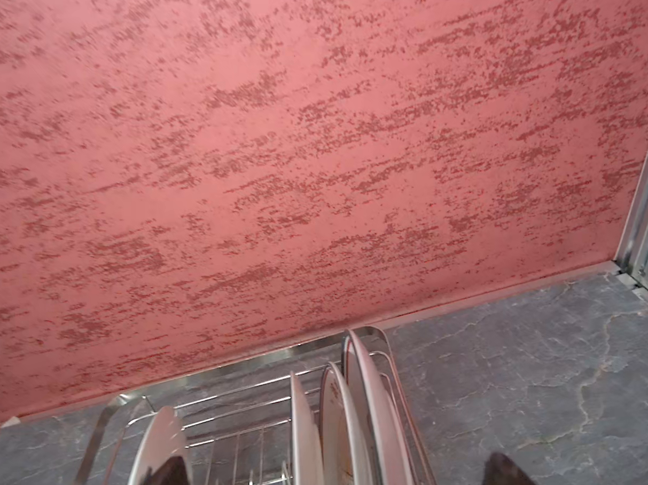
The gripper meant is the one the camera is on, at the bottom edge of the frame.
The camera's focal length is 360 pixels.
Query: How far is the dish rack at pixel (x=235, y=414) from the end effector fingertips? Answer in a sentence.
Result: From the end effector fingertips to the dish rack it is 16.2 inches.
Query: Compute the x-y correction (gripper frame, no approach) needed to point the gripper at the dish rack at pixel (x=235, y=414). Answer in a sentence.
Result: The alignment correction needed for the dish rack at pixel (x=235, y=414) in the end effector's frame is 4.7 inches to the left and 10.9 inches down.
